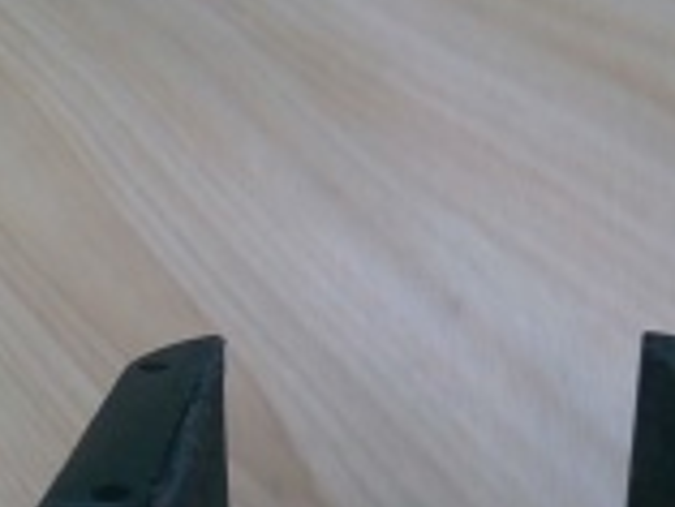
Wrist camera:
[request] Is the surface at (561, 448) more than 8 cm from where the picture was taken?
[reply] Yes.
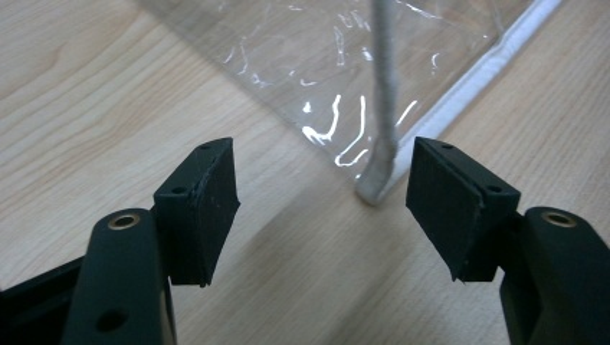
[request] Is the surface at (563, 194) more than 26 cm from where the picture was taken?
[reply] No.
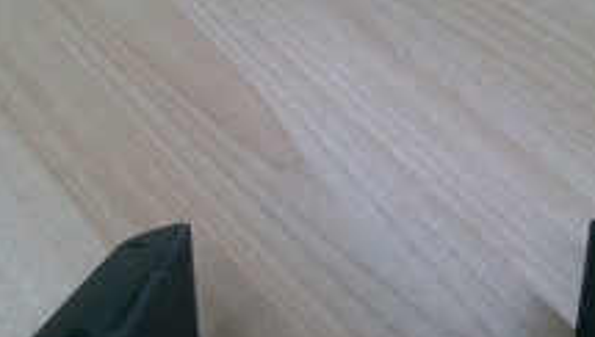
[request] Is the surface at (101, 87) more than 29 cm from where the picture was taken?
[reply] No.
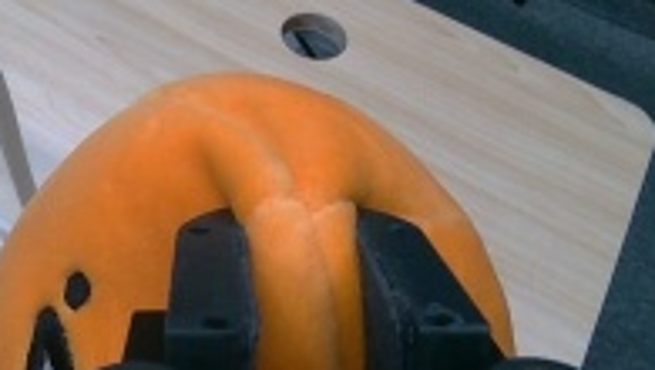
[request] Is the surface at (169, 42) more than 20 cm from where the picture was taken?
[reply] Yes.
